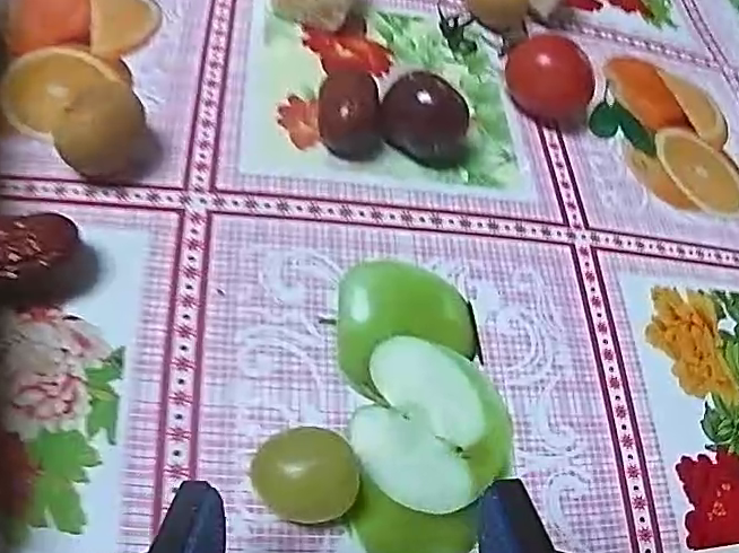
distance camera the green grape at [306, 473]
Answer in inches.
Approximately 5.9in.
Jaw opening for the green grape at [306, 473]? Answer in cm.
Approximately 2.5cm.
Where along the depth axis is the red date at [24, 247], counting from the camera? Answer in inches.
Approximately 6.4in.
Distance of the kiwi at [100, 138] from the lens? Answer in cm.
Approximately 18.2cm.
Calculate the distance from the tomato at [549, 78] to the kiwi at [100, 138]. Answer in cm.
Approximately 15.3cm.
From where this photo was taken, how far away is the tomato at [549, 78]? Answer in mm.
Approximately 231mm.
